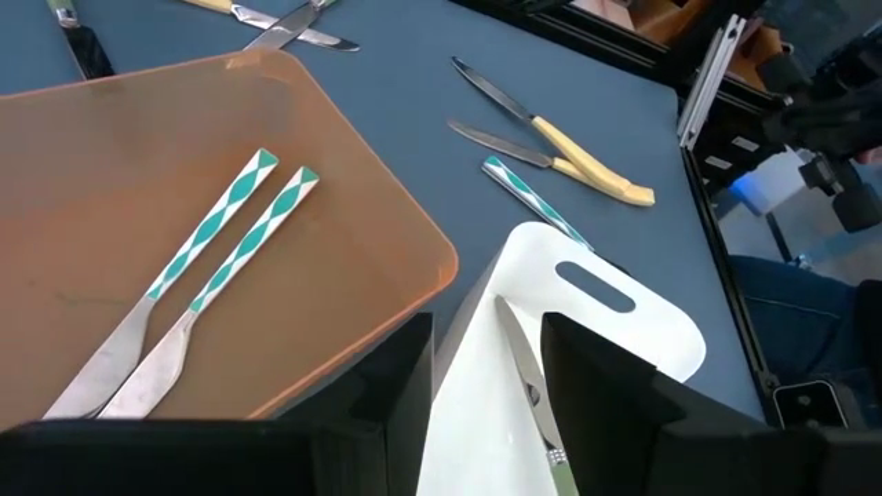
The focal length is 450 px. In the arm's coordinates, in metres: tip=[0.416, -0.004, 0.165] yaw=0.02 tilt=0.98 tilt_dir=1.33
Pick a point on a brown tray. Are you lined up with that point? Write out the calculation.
Brown tray: pixel (83, 164)
Where the gripper would land, going straight down: (349, 449)
Offset right in the picture ≈ -0.168 m
Offset up in the picture ≈ 0.128 m
Picture right, in the arm's axes = (cos(yaw), sin(yaw)) = (cos(0.02), sin(0.02)) = (1.000, 0.020)
Picture up, in the arm's axes = (-sin(yaw), cos(yaw)) = (-0.020, 1.000)
Move = offset right · picture right + offset up · picture up = -0.168 · (1.000, 0.020) + 0.128 · (-0.020, 1.000) = (-0.171, 0.125) m
New position = tip + move = (0.416, -0.004) + (-0.171, 0.125) = (0.245, 0.121) m
Length of the move = √((-0.171)² + 0.125²) = 0.212 m
Lined up (within 0.02 m)? 0.212 ≥ 0.02, so no
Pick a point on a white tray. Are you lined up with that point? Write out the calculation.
White tray: pixel (605, 310)
Where the gripper would land, going straight down: (349, 449)
Offset right in the picture ≈ 0.145 m
Offset up in the picture ≈ 0.084 m
Picture right, in the arm's axes = (cos(yaw), sin(yaw)) = (cos(0.02), sin(0.02)) = (1.000, 0.020)
Picture up, in the arm's axes = (-sin(yaw), cos(yaw)) = (-0.020, 1.000)
Move = offset right · picture right + offset up · picture up = 0.145 · (1.000, 0.020) + 0.084 · (-0.020, 1.000) = (0.143, 0.087) m
New position = tip + move = (0.416, -0.004) + (0.143, 0.087) = (0.559, 0.083) m
Length of the move = √(0.143² + 0.087²) = 0.167 m
Lined up (within 0.02 m)? 0.167 ≥ 0.02, so no
